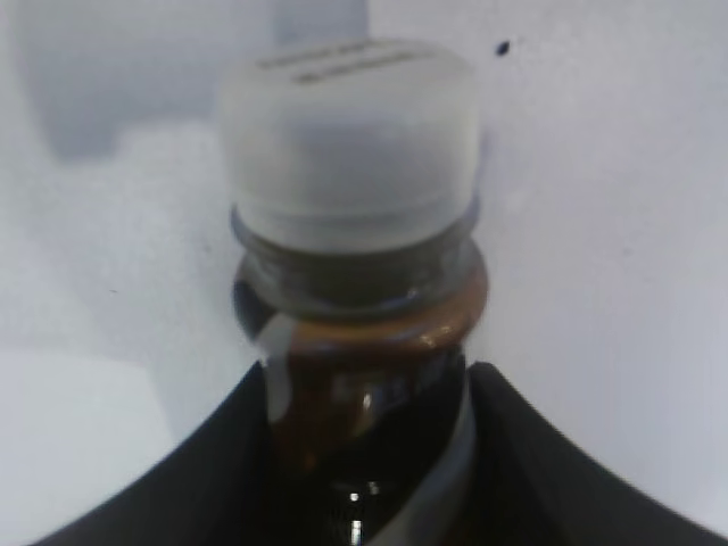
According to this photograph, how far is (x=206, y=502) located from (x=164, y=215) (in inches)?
2.08

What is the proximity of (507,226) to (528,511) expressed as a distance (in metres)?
0.055

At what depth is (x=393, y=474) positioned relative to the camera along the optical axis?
0.079 metres

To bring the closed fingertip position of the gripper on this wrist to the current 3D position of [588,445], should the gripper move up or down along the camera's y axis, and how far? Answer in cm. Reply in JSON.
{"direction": "down", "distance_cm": 2.2}

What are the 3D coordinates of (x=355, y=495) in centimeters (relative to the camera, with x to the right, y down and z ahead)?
(-0.1, 3.5, 8.1)

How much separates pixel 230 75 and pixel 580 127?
0.061 m

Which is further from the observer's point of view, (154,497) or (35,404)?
(35,404)

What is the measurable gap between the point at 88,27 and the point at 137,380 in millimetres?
76

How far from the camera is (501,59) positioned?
0.092m

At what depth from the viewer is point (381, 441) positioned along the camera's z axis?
77mm

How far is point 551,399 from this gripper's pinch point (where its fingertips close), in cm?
5.1

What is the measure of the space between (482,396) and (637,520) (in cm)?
3.7

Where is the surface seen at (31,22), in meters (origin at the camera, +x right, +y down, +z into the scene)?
(-0.049, -0.034, 0.082)

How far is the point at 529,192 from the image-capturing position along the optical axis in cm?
10.7

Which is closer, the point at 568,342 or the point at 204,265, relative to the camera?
the point at 204,265

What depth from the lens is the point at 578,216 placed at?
112 millimetres

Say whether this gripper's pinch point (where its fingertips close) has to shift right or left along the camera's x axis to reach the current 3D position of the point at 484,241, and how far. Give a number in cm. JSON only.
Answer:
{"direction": "right", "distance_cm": 2.2}

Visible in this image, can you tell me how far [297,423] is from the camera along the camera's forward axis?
0.260ft

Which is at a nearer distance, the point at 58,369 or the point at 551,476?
the point at 551,476

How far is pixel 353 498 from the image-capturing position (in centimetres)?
8.1

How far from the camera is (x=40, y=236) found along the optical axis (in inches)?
4.04

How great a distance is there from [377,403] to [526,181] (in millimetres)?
54

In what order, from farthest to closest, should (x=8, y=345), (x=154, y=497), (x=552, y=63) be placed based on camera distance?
(x=8, y=345), (x=552, y=63), (x=154, y=497)

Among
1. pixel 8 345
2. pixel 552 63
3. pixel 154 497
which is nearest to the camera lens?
pixel 154 497

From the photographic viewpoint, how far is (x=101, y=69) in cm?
8.7

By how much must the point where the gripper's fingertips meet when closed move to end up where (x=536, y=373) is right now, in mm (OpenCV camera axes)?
(40, -2, 17)

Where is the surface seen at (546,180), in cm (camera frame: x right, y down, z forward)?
(3.4, -1.4, 10.6)
